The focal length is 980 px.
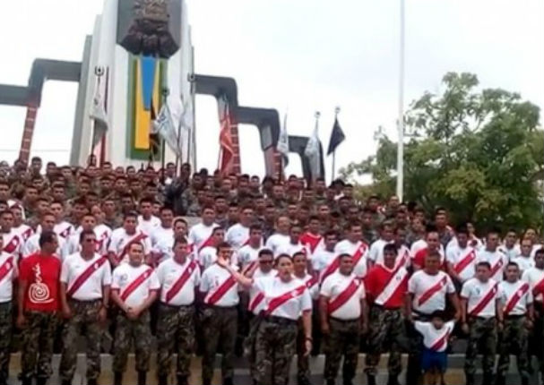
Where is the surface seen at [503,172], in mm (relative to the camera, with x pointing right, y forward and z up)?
(7415, 31438, 647)

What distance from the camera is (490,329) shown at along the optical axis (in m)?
10.4

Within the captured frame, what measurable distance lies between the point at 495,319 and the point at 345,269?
1.83 metres

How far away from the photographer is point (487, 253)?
1100 cm

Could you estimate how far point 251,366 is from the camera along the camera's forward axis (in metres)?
9.63

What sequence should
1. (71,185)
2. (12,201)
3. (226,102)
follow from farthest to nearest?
(226,102) → (71,185) → (12,201)

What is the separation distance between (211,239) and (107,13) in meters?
15.5

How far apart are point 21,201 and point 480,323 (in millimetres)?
5463

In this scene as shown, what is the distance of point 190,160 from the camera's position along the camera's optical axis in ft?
76.9

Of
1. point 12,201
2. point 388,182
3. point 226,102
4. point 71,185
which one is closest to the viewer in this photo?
point 12,201

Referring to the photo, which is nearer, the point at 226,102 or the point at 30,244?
the point at 30,244

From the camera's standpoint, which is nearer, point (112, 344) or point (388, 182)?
point (112, 344)

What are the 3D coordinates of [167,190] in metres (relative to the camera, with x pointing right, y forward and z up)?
(-1.50, 14.05, 0.03)

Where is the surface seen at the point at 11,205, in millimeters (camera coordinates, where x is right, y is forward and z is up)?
(-2779, 10445, -138)

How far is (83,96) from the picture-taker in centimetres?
2647

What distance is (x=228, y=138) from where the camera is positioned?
75.7 feet

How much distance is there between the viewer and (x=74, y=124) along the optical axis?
87.6 feet

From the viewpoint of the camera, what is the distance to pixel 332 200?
43.6 ft

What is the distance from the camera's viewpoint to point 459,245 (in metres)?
11.1

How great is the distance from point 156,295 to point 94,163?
955 cm

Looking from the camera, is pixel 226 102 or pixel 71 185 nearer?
pixel 71 185

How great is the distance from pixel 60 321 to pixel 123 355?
0.67 metres

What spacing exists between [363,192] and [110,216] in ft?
78.4
